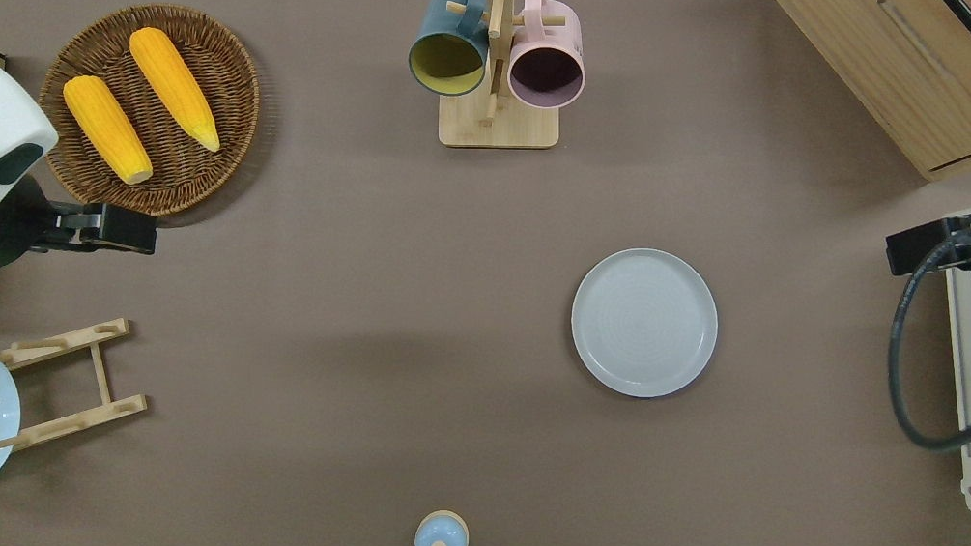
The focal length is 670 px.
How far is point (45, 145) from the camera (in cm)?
39.7
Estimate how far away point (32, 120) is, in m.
0.39
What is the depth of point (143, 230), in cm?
51.3
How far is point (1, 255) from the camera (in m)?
0.43
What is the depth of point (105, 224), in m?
0.47
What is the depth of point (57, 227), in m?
0.46
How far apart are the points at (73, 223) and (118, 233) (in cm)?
2.8
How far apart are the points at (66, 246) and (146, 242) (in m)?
0.05
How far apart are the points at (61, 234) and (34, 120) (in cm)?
11.1
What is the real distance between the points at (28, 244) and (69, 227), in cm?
2.8
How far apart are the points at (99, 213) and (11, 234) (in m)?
0.05
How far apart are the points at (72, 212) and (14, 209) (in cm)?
4.9
